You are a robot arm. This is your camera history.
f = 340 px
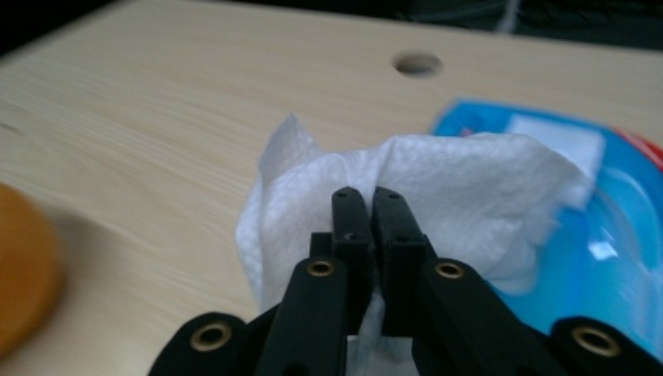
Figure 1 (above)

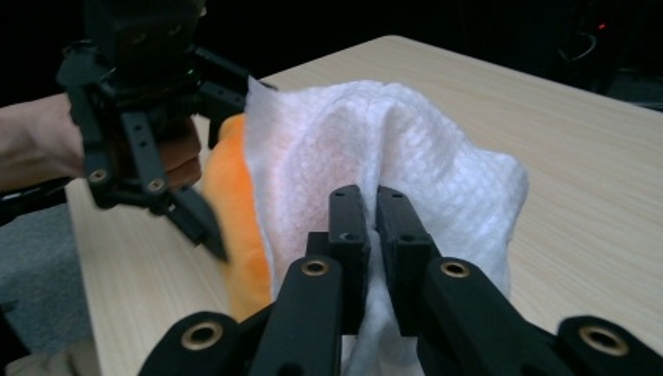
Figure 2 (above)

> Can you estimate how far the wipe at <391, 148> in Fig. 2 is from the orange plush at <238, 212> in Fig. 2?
Just about 2.6 inches.
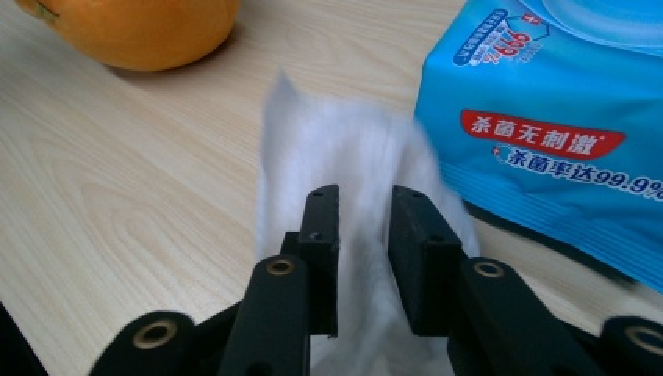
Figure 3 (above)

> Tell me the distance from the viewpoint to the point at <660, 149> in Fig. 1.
I'd estimate 9.2 inches.
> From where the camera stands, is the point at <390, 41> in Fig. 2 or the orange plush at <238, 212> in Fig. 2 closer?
The orange plush at <238, 212> in Fig. 2 is in front.
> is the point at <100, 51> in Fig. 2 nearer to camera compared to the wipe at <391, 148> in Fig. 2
No.
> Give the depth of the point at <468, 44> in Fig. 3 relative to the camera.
I'd say 5.0 inches.
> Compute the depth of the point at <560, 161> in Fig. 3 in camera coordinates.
About 4.6 inches.
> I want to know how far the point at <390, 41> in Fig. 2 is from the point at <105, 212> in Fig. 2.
Close to 22.1 inches.
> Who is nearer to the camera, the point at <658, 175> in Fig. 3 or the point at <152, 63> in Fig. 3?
the point at <658, 175> in Fig. 3
